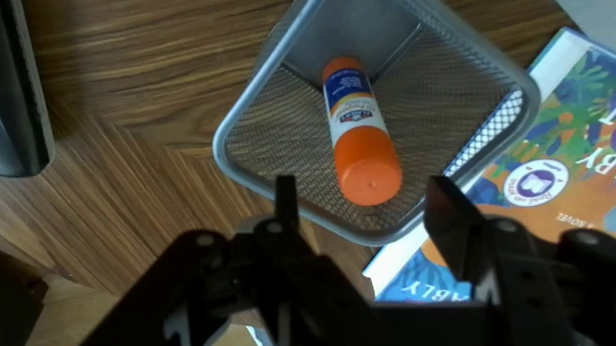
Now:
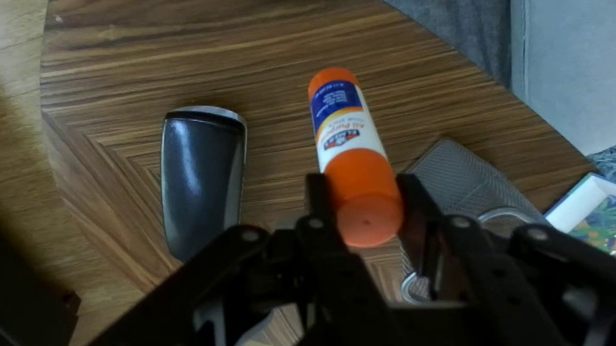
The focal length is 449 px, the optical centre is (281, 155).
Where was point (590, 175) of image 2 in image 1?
[564, 31]
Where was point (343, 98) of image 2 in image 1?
moved
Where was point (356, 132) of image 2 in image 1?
moved
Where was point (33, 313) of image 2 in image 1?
out of view
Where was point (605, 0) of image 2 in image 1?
out of view
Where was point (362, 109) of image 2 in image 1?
moved
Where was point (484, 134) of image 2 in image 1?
out of view
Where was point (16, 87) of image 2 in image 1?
out of view
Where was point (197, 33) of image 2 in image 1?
out of view
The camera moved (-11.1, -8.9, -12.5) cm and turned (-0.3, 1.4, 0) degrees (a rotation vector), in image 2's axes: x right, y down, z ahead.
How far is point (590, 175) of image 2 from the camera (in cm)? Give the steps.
In image 1: (564, 31)
Lens distortion: small
Without the rotation = (564, 31) rotated by (0.3, -1.4, 0) degrees = (549, 30)
Parallax in y = 30 - 175 = -145 px
Pixels from centre = 30 - 155 = -125 px
Depth = (focal length * move down - pixels from centre * move ahead) / parallax = (449 * (-8.9) - (-125) * (-12.5)) / (-145) = (-3996.1 - 1562.5) / (-145) = -5558.6 / (-145) = 38.3 cm
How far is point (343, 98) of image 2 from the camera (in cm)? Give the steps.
In image 1: it moved, so can't triangulate
Estimated depth: about 20.3 cm
